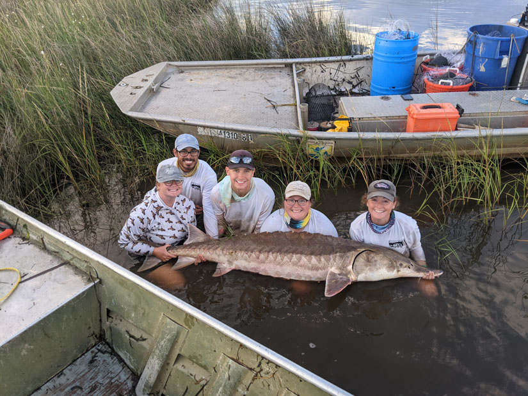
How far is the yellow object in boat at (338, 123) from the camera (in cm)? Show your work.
Opposite edges: (327, 130), (349, 130)
Physical size ≈ 29.0 cm
Size in pixels = 349 - 327 = 22 px
Focal length ≈ 410 px
Distance from the camera = focal length × physical size / size in pixels = 410 × 29.0 / 22 = 540.5 cm
